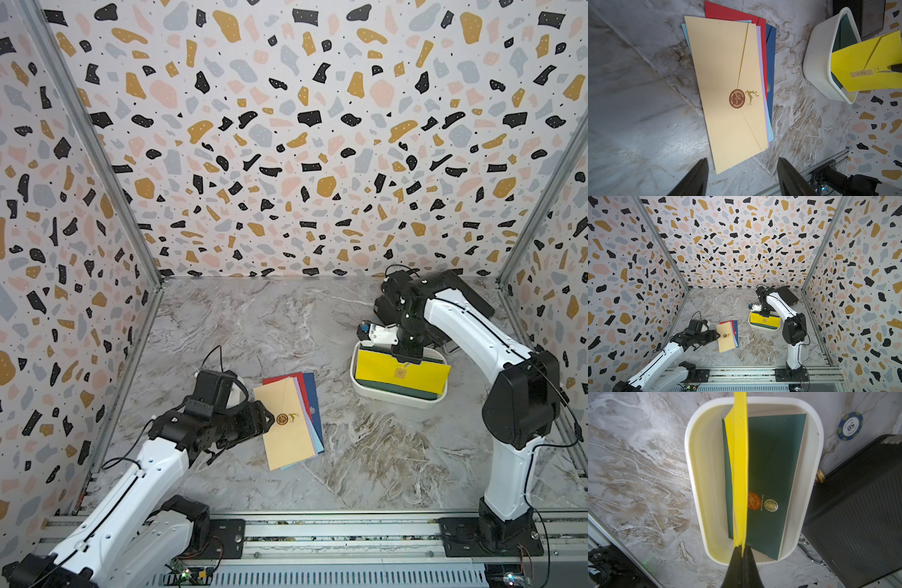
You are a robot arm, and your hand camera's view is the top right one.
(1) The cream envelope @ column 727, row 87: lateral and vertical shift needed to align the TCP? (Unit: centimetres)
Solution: left 3cm, up 2cm
